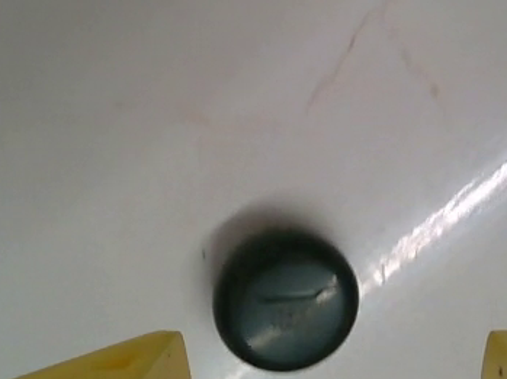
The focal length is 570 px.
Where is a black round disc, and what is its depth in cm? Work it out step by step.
Location: (285, 298)
Edges: (234, 353), (336, 251)
Apparent size = sqrt((336 - 234)**2 + (353 - 251)**2) = 144 px
True size ~ 4.7 cm
Depth = focal length * true size / apparent size = 570 * 4.7 / 144 = 18.6 cm
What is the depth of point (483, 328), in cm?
22.3
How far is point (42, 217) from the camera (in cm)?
18.5
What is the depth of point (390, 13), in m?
0.196
